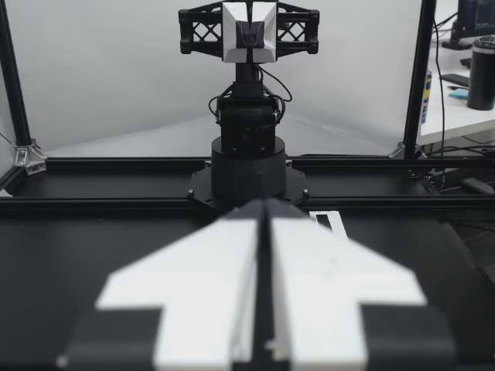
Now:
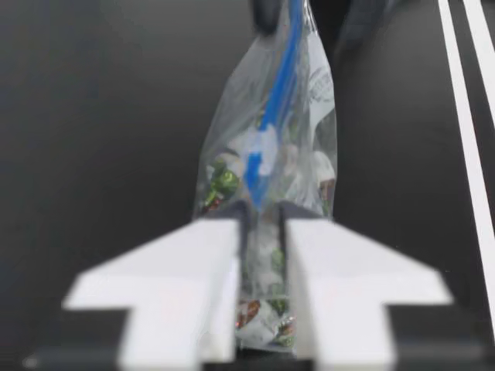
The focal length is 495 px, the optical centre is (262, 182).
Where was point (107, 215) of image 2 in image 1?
out of view
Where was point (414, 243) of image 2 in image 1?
out of view
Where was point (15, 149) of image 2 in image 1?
out of view
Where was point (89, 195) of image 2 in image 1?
out of view
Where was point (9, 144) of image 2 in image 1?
out of view
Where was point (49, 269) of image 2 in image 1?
out of view
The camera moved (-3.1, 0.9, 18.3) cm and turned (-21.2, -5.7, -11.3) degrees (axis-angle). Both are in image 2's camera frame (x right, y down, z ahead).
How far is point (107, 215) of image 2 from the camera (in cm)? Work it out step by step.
Same point in image 1: out of view, so can't triangulate
Depth by eye ≈ 28.2 cm
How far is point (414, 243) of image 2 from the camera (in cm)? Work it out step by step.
Same point in image 1: out of view, so can't triangulate
Depth by eye ≈ 29.8 cm
